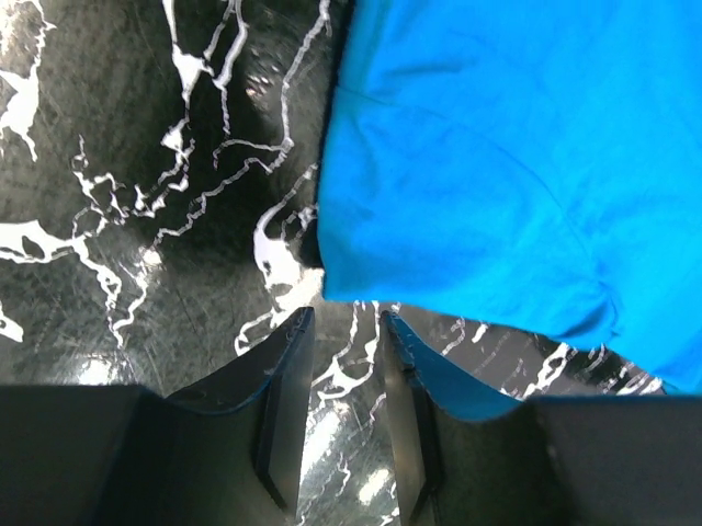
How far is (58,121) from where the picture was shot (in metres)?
0.112

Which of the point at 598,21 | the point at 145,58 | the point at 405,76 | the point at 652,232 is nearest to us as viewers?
the point at 145,58

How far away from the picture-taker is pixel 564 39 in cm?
15.6

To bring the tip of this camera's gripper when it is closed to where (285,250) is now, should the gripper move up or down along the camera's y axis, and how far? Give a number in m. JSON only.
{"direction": "up", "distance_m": 0.025}

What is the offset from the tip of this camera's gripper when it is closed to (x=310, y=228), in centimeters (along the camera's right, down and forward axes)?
(-1.4, -3.4, 0.9)

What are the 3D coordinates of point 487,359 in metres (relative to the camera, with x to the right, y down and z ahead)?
(0.079, 0.055, 0.251)

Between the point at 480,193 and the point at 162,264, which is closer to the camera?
the point at 162,264

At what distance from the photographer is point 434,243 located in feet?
0.582

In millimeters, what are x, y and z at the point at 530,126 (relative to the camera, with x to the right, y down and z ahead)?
(71, -56, 169)

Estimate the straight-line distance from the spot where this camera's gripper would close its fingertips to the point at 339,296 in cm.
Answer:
2.3

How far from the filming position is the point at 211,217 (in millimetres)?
141

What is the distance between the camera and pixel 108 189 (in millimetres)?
125

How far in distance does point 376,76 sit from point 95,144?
8.3 centimetres

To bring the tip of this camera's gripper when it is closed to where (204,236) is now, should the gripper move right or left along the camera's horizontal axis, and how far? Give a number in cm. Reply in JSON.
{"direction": "left", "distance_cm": 4.8}

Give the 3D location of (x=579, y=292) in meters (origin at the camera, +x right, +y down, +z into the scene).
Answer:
(0.122, 0.014, 0.229)

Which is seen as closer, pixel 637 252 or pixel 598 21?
pixel 598 21

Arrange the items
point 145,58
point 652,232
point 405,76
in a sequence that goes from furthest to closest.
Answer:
point 652,232 → point 405,76 → point 145,58

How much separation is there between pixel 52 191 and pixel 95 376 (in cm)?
7.1

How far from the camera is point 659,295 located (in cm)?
28.9

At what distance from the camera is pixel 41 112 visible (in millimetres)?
109

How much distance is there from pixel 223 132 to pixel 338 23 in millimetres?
47

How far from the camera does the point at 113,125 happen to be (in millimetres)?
117

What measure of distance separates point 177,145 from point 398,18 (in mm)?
75

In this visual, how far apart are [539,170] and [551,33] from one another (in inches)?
2.08

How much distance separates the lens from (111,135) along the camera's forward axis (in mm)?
118

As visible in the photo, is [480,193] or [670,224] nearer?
[480,193]

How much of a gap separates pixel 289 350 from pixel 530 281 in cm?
15.3
